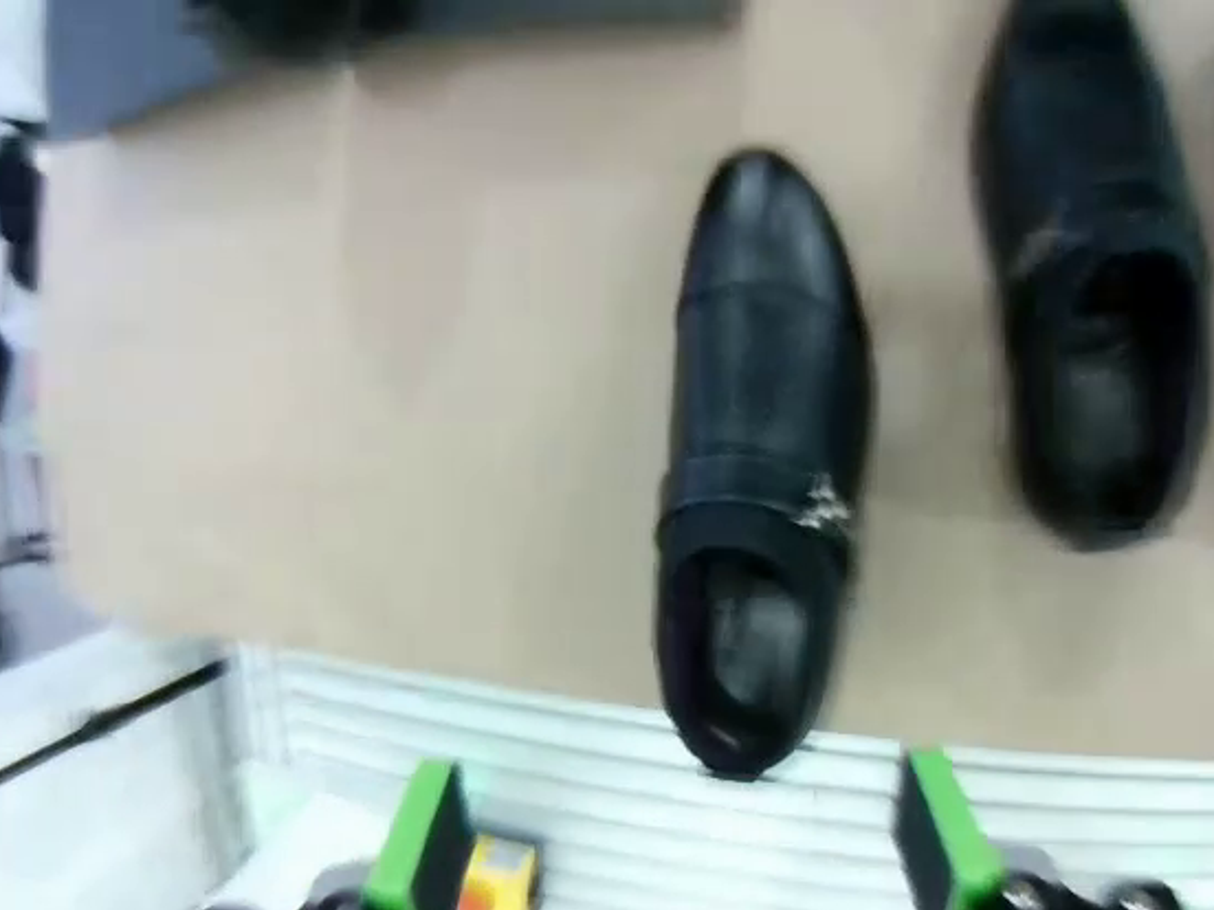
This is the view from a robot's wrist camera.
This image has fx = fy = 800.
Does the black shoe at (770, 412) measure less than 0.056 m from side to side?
No.
